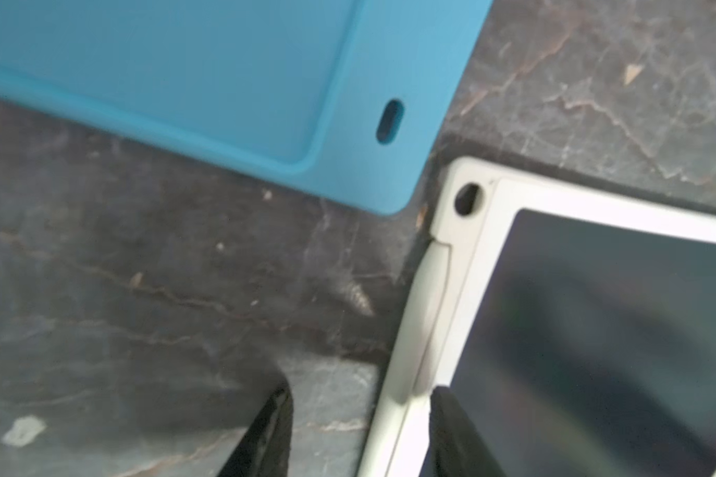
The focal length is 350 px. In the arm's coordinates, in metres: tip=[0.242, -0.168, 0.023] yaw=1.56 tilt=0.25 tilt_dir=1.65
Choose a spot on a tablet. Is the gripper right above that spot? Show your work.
Tablet: pixel (625, 329)
Going straight down, the gripper lands at: (344, 371)
Gap right in the picture ≈ 0.098 m
Gap up in the picture ≈ 0.000 m
Picture right, in the arm's axes = (cos(yaw), sin(yaw)) = (cos(1.56), sin(1.56)) = (0.011, 1.000)
Picture up, in the arm's axes = (-sin(yaw), cos(yaw)) = (-1.000, 0.011)
Move = gap right · picture right + gap up · picture up = 0.098 · (0.011, 1.000) + 0.000 · (-1.000, 0.011) = (0.001, 0.098) m
Goal = tip + move = (0.242, -0.168) + (0.001, 0.098) = (0.243, -0.070) m
Distance to move = √(0.001² + 0.098²) = 0.098 m
Lined up (within 0.02 m)? 0.098 ≥ 0.02, so no
